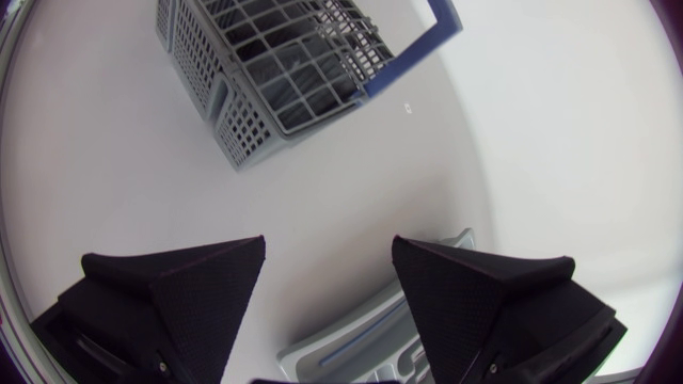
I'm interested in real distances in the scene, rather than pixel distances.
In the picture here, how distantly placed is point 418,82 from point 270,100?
418 millimetres

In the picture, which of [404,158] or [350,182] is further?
[404,158]

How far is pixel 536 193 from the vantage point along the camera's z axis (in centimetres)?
46.4

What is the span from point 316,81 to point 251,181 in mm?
130

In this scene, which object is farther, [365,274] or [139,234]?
[365,274]

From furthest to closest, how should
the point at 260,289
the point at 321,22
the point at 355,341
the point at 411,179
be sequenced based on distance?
the point at 411,179 → the point at 355,341 → the point at 260,289 → the point at 321,22

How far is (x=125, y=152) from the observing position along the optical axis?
0.162 m

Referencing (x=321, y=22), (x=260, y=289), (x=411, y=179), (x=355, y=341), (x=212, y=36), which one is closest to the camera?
(x=212, y=36)

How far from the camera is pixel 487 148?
1.813 ft

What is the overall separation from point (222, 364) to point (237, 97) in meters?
0.139

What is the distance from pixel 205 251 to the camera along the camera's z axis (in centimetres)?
6.8

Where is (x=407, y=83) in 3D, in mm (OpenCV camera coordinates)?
(144, -184, 423)

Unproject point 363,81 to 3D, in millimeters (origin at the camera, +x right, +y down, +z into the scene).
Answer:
(21, -66, 153)

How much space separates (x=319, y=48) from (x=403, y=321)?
34.7 centimetres

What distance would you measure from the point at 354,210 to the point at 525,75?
53.8 cm

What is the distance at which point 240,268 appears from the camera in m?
0.083

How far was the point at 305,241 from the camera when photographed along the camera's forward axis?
0.255 meters

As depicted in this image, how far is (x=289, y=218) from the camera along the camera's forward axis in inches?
9.81

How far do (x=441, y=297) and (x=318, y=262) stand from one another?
0.207m

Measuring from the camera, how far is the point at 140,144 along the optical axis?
0.564 ft

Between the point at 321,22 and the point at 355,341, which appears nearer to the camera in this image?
the point at 321,22

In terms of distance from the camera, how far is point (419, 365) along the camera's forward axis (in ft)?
1.013

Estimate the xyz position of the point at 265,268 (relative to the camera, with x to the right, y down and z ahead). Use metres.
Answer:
(-0.066, 0.088, 0.224)
